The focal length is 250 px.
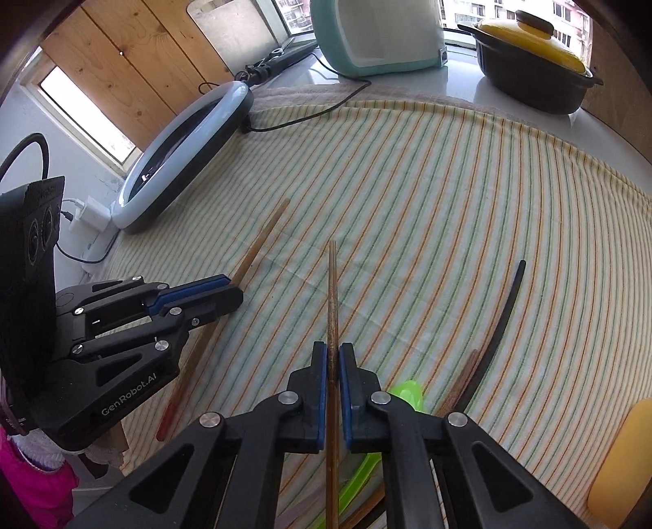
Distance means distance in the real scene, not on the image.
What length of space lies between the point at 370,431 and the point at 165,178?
9.86 inches

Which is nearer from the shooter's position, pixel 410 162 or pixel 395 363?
pixel 395 363

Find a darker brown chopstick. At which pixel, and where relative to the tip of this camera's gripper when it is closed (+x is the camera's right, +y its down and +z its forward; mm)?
(333, 285), offset (2, -35, 17)

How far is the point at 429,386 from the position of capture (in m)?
0.12

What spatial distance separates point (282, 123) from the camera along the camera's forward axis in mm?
226

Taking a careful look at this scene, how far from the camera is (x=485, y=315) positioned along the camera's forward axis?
118 mm

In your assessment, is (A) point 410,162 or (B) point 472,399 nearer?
(B) point 472,399

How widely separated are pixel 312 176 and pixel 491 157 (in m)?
0.15

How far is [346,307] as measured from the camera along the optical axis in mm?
143

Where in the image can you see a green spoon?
(403, 392)

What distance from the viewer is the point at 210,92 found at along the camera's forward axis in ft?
0.88

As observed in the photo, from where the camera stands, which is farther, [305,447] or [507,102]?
[507,102]

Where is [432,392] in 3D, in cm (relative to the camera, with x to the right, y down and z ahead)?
(5.4, 5.7, 11.4)

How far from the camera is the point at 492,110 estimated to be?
0.17 metres

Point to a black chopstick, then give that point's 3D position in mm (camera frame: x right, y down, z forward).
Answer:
(504, 323), at (96, 22, 111)

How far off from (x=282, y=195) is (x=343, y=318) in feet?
0.36

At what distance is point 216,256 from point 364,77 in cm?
27.8

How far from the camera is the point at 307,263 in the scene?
160 mm

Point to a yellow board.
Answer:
[624, 459]

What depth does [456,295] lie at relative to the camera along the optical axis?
0.417ft

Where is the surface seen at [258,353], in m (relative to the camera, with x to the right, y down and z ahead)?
(-0.043, 0.045, 0.148)
